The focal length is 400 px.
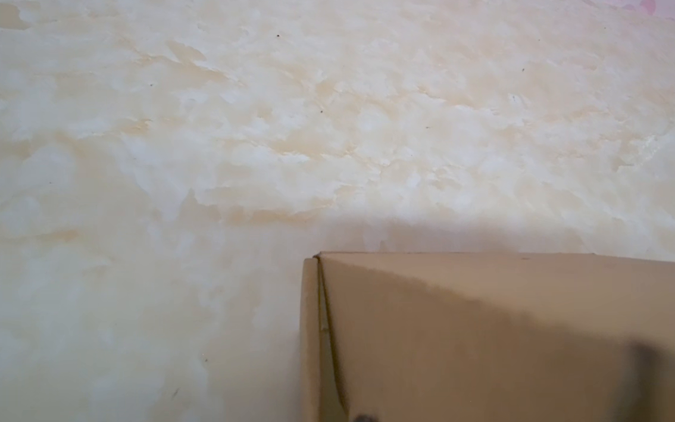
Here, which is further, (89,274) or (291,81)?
(291,81)

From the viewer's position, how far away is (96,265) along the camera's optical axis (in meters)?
0.207

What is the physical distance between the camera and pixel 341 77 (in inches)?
12.25

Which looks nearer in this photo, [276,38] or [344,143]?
[344,143]

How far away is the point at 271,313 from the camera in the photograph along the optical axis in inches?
8.07

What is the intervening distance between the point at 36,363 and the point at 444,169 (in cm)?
23.5

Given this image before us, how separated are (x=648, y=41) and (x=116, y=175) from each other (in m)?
0.569

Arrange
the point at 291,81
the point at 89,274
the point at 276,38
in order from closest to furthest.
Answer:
the point at 89,274 → the point at 291,81 → the point at 276,38

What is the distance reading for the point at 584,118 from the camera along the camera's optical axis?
13.24 inches

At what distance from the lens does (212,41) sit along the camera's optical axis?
1.013 ft

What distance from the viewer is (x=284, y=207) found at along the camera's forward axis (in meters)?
0.240

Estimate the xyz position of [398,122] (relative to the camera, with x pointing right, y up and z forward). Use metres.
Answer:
(0.046, 0.061, 0.294)

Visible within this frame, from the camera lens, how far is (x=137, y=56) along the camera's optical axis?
28.7cm

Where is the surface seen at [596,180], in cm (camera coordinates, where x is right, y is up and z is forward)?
(20.6, 2.2, 29.5)

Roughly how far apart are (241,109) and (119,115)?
0.069 meters

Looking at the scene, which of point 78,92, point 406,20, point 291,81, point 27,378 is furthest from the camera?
point 406,20

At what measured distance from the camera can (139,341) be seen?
0.627ft

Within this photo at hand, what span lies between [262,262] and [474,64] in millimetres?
258

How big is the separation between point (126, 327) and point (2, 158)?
114mm

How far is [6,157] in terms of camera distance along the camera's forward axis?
9.11 inches

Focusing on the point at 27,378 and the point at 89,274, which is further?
the point at 89,274

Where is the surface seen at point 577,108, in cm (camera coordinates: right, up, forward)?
(22.1, 8.8, 34.3)

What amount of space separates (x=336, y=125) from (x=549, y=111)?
195mm
